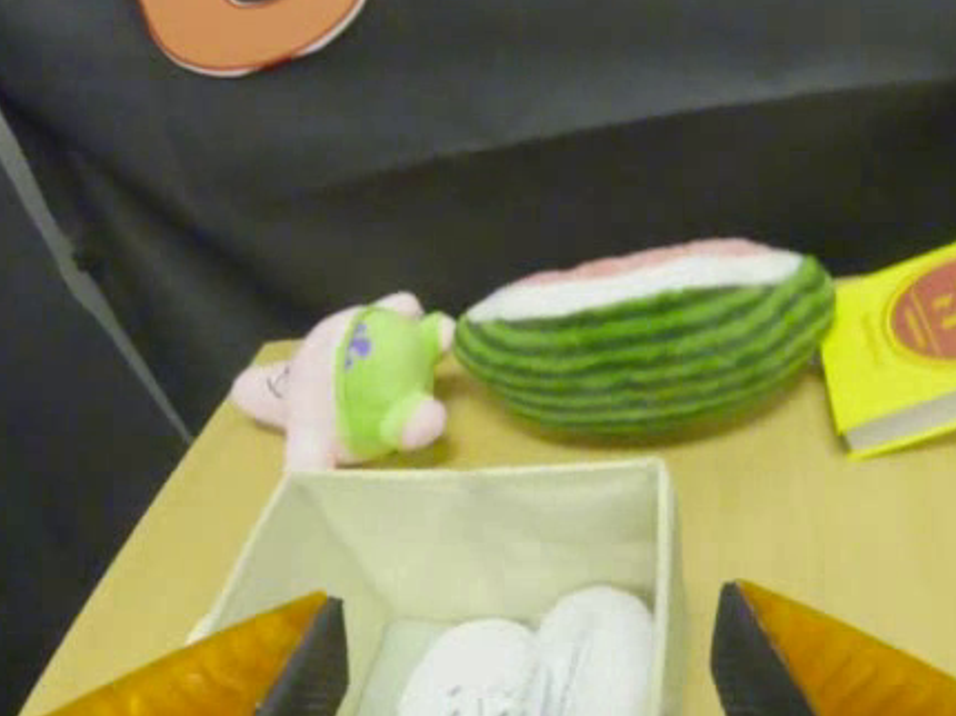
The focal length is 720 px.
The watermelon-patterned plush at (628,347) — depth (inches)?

19.3 inches.

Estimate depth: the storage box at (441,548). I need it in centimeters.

35.0 centimeters.

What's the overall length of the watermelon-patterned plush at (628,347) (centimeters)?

28.3 centimeters.

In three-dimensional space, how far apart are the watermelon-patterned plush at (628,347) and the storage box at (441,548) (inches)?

8.4 inches.

